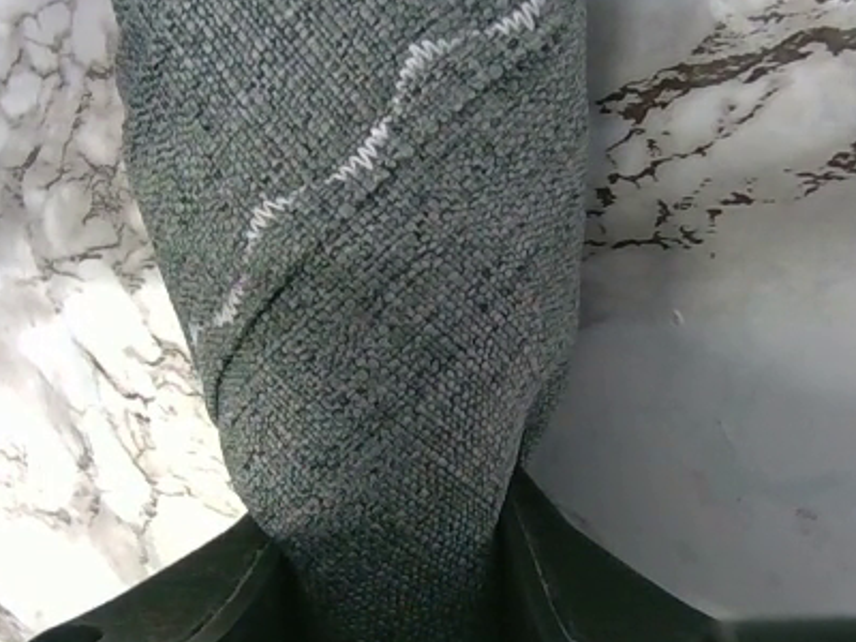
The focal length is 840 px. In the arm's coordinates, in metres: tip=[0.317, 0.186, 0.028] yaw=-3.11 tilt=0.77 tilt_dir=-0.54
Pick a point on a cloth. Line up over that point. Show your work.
Cloth: pixel (356, 24)
Where the gripper would land: (457, 443)
Offset right in the image ≈ 0.021 m (measured parallel to the ground, though from here the point appears left of the landing spot)
Offset up in the image ≈ 0.078 m
Image right, in the arm's axes = (cos(yaw), sin(yaw)) = (cos(-3.11), sin(-3.11)) = (-1.000, -0.032)
Image up, in the arm's axes = (-sin(yaw), cos(yaw)) = (0.032, -1.000)
Move = offset right × image right + offset up × image up = 0.021 × (-1.000, -0.032) + 0.078 × (0.032, -1.000) = (-0.019, -0.079) m
New position = tip + move = (0.317, 0.186) + (-0.019, -0.079) = (0.298, 0.107) m
Length of the move = √((-0.019)² + (-0.079)²) = 0.081 m
Lined up to begin with (within 0.02 m)? 0.081 ≥ 0.02, so no
